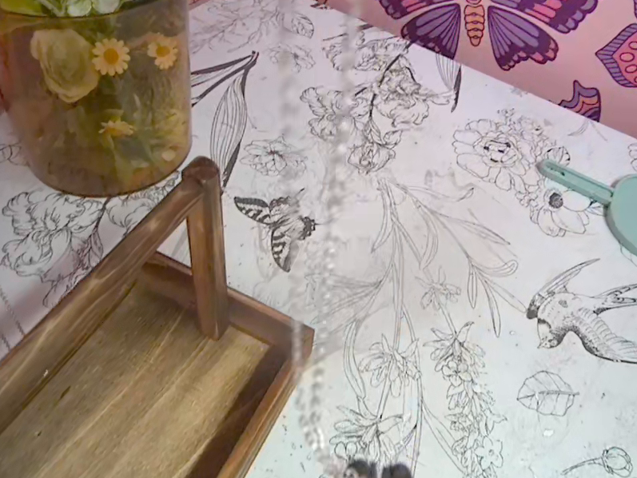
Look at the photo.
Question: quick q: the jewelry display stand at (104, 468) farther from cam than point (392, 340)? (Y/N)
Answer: N

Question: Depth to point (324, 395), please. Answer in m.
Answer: About 0.393 meters.

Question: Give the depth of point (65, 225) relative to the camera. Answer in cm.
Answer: I'd say 47.2 centimeters.

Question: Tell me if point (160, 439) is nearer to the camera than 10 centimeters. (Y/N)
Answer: N

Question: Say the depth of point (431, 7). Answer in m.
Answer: About 0.708 meters.

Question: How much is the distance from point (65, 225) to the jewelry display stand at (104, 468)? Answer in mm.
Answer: It comes to 199 millimeters.

